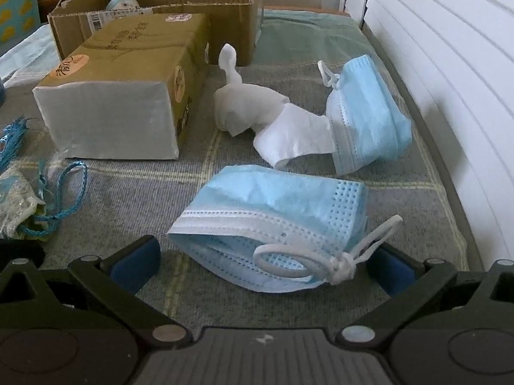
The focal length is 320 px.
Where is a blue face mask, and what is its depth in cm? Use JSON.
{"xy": [267, 229], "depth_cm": 11.8}
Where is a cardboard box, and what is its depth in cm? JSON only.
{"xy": [229, 20], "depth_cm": 25.9}
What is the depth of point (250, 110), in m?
0.20
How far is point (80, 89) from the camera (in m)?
0.16
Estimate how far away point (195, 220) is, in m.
0.14
